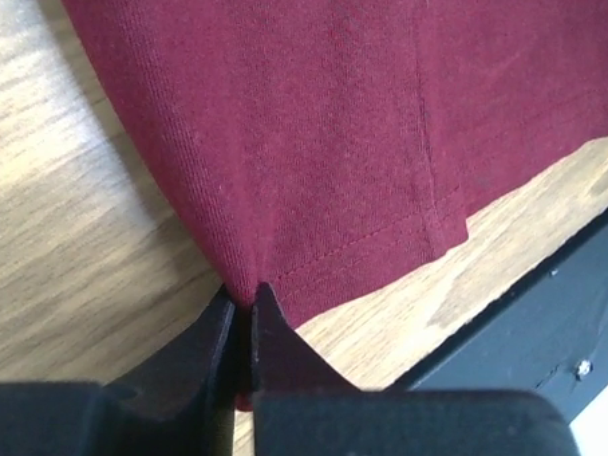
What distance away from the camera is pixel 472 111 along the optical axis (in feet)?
0.598

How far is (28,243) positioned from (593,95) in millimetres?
217

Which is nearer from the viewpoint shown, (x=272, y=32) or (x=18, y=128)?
(x=18, y=128)

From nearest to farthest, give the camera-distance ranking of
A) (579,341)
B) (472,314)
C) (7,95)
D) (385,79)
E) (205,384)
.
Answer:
1. (205,384)
2. (7,95)
3. (385,79)
4. (472,314)
5. (579,341)

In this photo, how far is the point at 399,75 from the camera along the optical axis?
0.157 metres

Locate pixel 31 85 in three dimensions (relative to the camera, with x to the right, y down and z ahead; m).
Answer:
(-0.056, -0.029, 0.103)

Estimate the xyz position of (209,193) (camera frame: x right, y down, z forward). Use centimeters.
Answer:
(-2.3, -0.8, 12.5)

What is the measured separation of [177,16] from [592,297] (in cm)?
26.3

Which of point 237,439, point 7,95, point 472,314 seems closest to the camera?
point 237,439

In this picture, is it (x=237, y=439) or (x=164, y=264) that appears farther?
(x=164, y=264)

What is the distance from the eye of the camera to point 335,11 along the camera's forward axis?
5.46 inches

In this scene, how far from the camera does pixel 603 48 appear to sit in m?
0.215

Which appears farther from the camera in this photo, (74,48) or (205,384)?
(74,48)

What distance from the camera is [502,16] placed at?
17.8 centimetres

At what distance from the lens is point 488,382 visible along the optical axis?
25.3 cm

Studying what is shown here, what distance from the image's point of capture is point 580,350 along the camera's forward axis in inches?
11.75

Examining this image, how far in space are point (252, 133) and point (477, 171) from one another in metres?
0.094

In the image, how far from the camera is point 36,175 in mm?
109

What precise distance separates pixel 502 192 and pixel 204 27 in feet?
0.442

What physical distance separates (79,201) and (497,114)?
0.145 m

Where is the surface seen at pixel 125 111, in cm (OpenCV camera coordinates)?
(-4.0, -2.6, 11.4)

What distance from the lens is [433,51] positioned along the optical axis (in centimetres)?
16.2

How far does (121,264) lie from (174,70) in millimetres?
49
